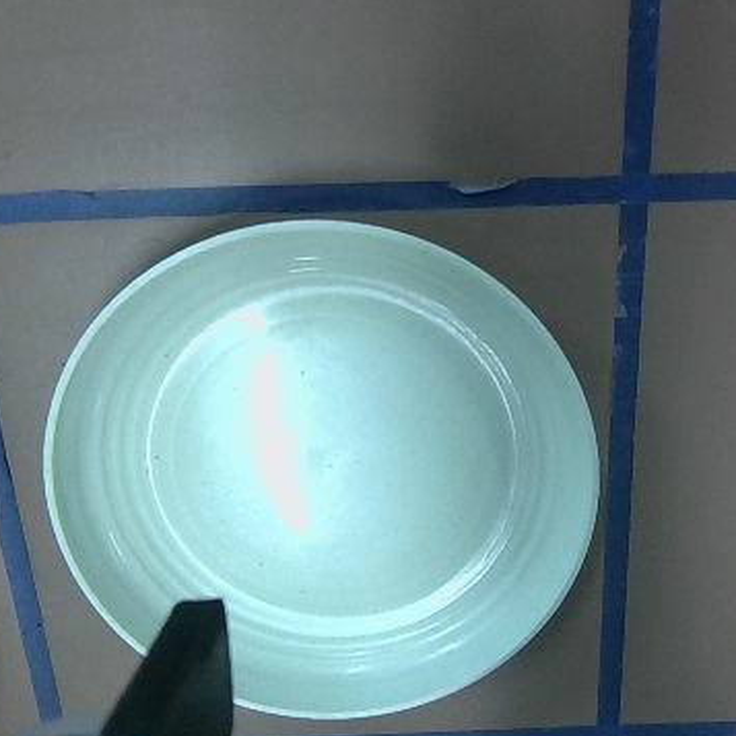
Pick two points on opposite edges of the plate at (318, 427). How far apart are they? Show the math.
Actual size: about 19.5 cm
Edges: (82, 338), (563, 593)
Size in the image = sqrt((563 - 82)^2 + (593 - 338)^2) = 544 px
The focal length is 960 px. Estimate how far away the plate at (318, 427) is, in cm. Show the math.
Distance = focal length * actual size / size in the image = 960 * 19.5 / 544 = 34.4 cm
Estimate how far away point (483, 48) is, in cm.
31.5
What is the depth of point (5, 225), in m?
0.33
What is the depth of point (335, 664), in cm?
38.5
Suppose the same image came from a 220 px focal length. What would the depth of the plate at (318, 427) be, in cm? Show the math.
Distance = focal length * actual size / size in the image = 220 * 19.5 / 544 = 7.9 cm
